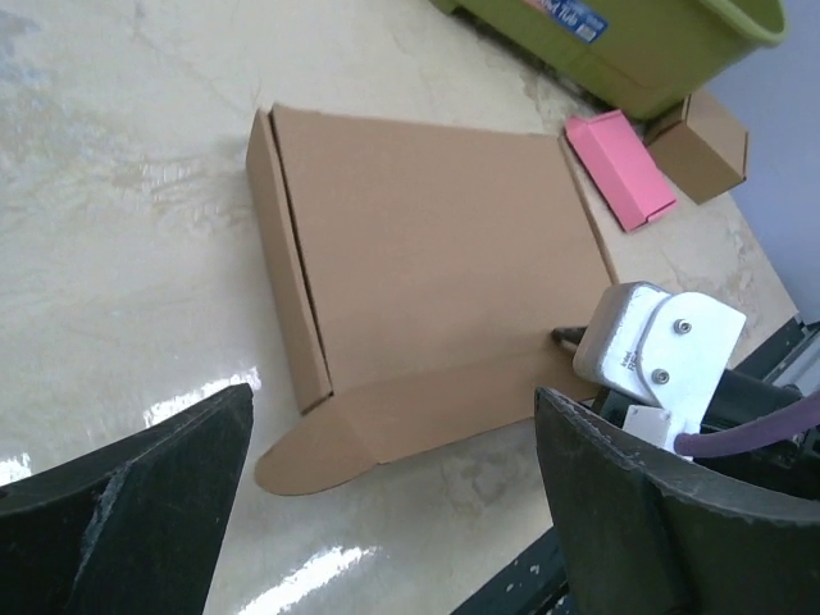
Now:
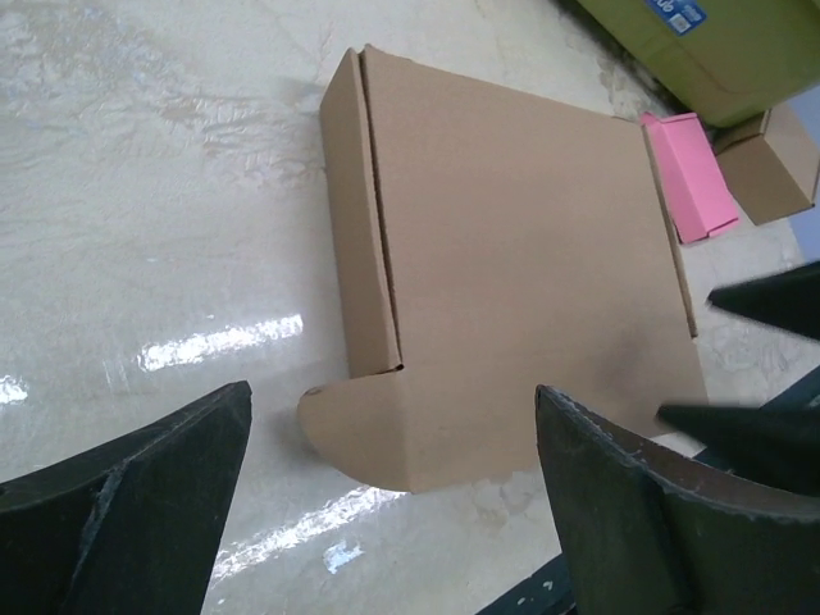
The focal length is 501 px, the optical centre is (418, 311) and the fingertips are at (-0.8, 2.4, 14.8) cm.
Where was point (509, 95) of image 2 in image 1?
[418, 130]
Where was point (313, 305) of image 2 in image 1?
[263, 336]
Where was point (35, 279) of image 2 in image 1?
[9, 344]
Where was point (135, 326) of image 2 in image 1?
[106, 374]
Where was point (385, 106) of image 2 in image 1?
[296, 158]
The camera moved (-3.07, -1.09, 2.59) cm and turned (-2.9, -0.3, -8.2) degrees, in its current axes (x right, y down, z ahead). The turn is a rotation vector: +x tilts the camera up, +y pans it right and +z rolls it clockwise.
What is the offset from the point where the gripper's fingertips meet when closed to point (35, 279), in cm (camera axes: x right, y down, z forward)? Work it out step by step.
Match in image 1: (9, 344)
Lens distortion: small
With the camera's turn undone = (9, 344) rotated by (2.9, 0.3, 8.2) degrees = (14, 260)
Shift in x = 14 - 35 = -21 px
Pixels from centre = 14 - 418 = -404 px
Depth = (focal length * move right - pixels from centre * move ahead) / shift = (501 * (-3.07) - (-404) * 2.59) / (-21) = (-1538.07 - (-1046.36)) / (-21) = -491.71 / (-21) = 23.4 cm
Right of the camera ≈ -18.2 cm
Down from the camera ≈ -1.5 cm
Offset = (right, down, depth) - fingertips = (-18.2, -1.5, 23.4) - (-0.8, 2.4, 14.8) = (-17.4, -3.9, 8.6) cm
Between the fingers? no
